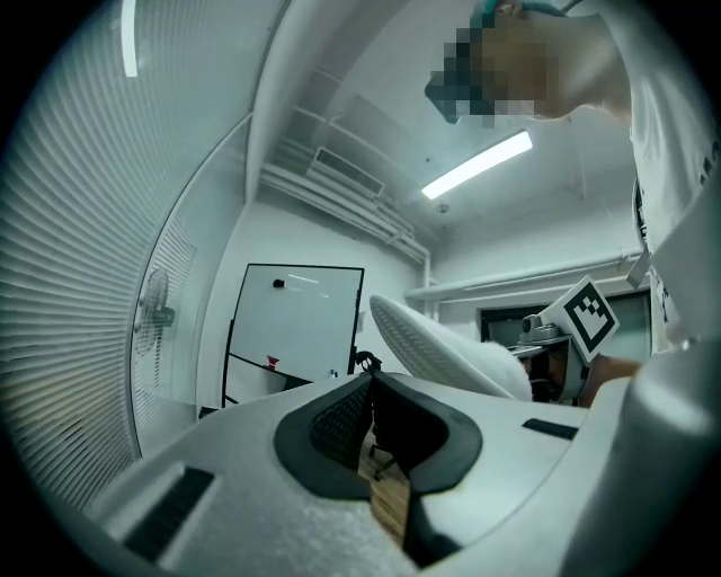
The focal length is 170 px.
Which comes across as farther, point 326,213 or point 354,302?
point 326,213

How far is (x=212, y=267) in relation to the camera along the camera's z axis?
1138 mm

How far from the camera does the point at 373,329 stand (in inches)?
96.88

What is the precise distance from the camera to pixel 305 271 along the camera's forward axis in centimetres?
131.7

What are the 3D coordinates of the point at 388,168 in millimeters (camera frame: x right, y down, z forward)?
(277, -1548, 1952)

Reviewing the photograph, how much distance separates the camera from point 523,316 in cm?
192.3

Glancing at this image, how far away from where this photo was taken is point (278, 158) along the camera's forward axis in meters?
1.65

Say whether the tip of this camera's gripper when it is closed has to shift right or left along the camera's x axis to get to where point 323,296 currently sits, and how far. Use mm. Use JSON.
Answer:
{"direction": "left", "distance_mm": 324}

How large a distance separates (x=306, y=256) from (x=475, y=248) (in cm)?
254.6

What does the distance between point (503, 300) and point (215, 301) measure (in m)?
3.53

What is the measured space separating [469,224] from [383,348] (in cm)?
252.7

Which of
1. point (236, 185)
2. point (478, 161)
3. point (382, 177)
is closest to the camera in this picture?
point (236, 185)

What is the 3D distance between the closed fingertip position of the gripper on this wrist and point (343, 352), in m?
1.07

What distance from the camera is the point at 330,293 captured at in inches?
48.35

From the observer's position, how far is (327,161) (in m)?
1.55

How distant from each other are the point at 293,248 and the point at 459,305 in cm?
263.4

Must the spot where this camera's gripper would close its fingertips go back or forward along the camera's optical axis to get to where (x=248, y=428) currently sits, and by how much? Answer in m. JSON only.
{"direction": "back", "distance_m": 0.055}

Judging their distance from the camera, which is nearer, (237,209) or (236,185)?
(236,185)

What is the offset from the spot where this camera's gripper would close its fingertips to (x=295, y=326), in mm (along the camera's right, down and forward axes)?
(-538, 240, 1091)

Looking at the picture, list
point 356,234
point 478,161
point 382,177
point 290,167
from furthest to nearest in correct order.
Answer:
point 356,234, point 382,177, point 290,167, point 478,161

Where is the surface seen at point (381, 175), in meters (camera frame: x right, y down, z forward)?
(0.197, -1.520, 2.068)

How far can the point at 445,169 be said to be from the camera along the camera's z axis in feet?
6.00

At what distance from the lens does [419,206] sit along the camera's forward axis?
98.60 inches

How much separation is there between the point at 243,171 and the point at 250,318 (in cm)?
123.4

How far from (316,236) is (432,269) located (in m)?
2.11

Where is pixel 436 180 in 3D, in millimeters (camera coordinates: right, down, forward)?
(719, -1098, 1523)
